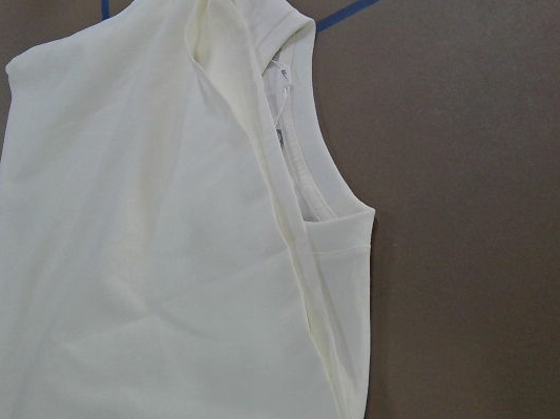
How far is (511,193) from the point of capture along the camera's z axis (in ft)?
0.877

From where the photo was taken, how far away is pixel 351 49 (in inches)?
13.77

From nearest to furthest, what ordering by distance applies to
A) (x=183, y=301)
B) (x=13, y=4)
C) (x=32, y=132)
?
(x=183, y=301)
(x=32, y=132)
(x=13, y=4)

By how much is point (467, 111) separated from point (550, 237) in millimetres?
90

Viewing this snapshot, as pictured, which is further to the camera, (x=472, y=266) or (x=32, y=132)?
(x=32, y=132)

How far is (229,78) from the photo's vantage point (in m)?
0.394

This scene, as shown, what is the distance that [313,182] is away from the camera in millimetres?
324

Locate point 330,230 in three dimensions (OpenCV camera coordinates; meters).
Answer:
(0.032, 0.013, 0.306)

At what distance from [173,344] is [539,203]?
0.243 metres

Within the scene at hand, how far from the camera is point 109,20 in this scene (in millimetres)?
506

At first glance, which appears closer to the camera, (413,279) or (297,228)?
(413,279)

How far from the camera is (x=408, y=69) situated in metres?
0.323

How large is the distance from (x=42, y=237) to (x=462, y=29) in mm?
382

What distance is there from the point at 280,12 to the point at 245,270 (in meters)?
0.213

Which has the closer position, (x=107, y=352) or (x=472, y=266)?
(x=472, y=266)

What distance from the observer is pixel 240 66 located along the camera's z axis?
39.2 cm

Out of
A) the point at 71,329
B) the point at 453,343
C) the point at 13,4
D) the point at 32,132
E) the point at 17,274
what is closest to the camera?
the point at 453,343

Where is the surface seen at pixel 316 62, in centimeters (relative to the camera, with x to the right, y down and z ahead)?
(2.7, -11.0, 36.1)

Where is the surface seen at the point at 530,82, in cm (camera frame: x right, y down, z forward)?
(14.6, -7.4, 28.3)

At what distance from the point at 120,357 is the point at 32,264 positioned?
0.478ft

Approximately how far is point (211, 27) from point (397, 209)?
247 mm

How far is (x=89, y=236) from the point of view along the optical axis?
0.408 m

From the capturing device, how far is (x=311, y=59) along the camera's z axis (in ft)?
1.188
